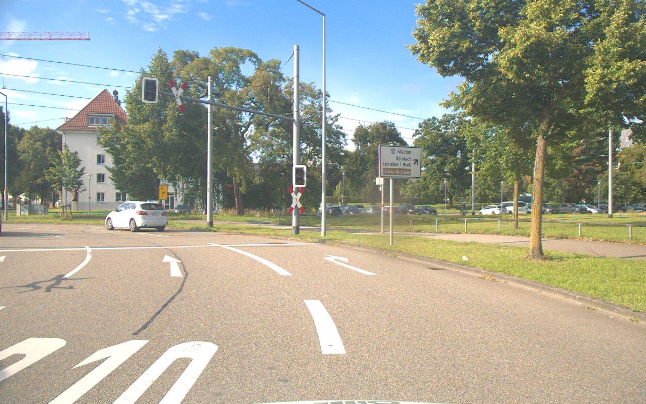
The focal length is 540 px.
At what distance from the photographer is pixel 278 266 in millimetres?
13222

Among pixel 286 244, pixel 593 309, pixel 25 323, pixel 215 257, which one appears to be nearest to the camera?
pixel 25 323

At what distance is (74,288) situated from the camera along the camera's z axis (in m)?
9.24

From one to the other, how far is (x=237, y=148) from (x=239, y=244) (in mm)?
25117

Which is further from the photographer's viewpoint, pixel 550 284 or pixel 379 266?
pixel 379 266

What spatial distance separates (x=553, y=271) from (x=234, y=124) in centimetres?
3124

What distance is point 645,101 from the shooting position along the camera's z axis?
44.0ft

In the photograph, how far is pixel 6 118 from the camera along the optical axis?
141 ft

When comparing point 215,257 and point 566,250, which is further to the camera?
point 566,250

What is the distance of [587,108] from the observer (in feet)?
50.0

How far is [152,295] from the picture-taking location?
882 centimetres

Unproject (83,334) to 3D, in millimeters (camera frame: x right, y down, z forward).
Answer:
(-2780, 1463, 6169)

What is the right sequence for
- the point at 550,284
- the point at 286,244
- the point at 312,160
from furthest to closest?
the point at 312,160 > the point at 286,244 > the point at 550,284

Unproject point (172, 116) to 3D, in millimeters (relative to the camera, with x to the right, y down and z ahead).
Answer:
(-9975, -4998, 34695)

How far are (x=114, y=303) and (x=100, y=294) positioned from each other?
2.39ft

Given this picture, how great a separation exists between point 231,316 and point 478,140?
23029mm

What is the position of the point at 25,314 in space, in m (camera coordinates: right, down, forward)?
(-3.96, 1.44, 7.09)

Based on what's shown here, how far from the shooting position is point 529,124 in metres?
16.1

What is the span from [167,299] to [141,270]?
3.96 m

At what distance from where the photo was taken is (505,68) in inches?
496

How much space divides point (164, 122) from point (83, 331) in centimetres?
3165

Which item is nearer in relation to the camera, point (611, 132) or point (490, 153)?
point (611, 132)

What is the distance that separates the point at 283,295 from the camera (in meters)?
8.90
